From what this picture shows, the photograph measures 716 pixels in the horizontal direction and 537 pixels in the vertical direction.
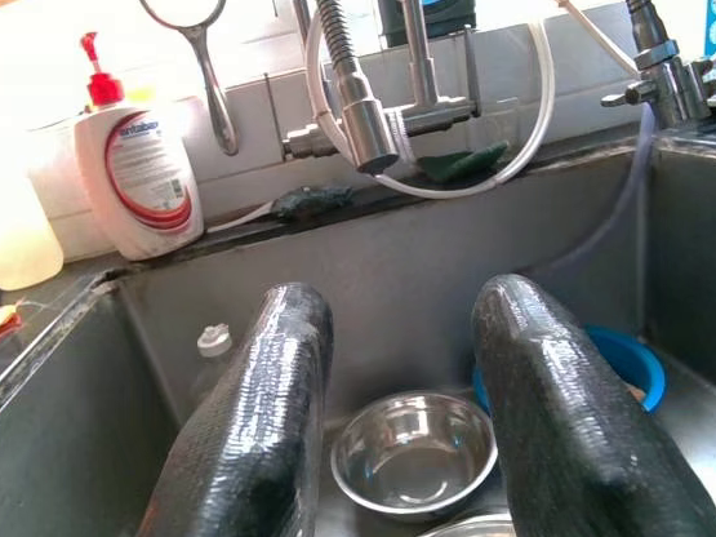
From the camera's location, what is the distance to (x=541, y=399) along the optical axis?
66mm

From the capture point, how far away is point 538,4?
0.498 meters

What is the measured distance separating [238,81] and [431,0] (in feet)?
0.642

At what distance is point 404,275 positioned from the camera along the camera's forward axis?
499 mm

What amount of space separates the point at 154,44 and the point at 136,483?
392mm

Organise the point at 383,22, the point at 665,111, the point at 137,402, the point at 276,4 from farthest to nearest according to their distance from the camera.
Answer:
the point at 276,4 > the point at 383,22 > the point at 137,402 > the point at 665,111

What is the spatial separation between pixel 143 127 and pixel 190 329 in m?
0.185

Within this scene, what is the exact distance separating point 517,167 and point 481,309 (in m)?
0.408

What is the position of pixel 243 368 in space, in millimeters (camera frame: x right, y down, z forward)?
(-15, 13, 68)

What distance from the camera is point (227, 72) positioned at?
1.663 feet

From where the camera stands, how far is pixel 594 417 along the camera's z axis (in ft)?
0.195

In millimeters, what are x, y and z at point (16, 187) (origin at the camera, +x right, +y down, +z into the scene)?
(-305, -72, 466)

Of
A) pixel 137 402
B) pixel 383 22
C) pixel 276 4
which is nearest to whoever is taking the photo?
pixel 137 402

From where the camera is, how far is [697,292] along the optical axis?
0.455m

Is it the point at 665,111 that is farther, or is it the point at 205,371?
the point at 205,371

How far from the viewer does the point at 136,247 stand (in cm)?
46.4

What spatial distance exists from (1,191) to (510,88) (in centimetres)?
47.3

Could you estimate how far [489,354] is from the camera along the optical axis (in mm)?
88

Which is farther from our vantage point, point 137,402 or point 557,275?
point 557,275

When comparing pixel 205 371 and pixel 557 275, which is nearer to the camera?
pixel 205 371

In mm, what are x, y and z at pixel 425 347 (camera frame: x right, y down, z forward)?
(68, 81, 528)

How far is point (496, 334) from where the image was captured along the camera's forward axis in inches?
3.33

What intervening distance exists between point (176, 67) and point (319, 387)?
501 mm
